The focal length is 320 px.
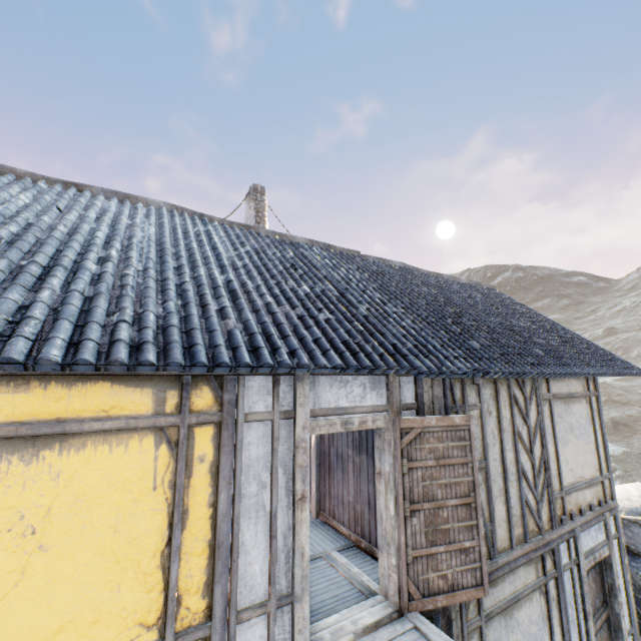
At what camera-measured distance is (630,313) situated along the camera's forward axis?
63031 mm

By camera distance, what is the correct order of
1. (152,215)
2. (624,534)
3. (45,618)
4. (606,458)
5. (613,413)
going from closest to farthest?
(45,618) < (152,215) < (606,458) < (624,534) < (613,413)

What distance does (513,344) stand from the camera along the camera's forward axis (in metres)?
6.00

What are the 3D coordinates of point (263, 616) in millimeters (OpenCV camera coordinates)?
(-541, 2828, 3062)

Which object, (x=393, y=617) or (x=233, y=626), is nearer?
(x=233, y=626)

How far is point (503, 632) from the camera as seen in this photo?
4.69 meters

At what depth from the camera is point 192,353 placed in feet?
8.54

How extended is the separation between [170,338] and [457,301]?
6466 mm

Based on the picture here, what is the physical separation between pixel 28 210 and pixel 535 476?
28.1 ft

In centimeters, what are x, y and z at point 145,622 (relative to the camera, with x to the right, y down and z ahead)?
(-142, 245, 260)

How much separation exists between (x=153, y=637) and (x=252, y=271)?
12.6 feet

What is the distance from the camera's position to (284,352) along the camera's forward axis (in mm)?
3047

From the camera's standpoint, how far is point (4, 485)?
2.31 m

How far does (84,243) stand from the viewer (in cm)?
370

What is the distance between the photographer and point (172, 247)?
4457 millimetres

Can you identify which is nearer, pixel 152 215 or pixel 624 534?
pixel 152 215

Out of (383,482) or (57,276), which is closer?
(57,276)

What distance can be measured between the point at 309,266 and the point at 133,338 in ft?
12.2

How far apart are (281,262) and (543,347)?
18.2 feet

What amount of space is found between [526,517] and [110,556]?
5983 mm

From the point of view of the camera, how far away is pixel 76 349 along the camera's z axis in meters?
2.25

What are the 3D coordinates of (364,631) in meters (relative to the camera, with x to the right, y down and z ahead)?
(0.48, 3.40, 3.51)

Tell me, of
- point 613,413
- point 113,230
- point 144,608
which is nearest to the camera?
point 144,608
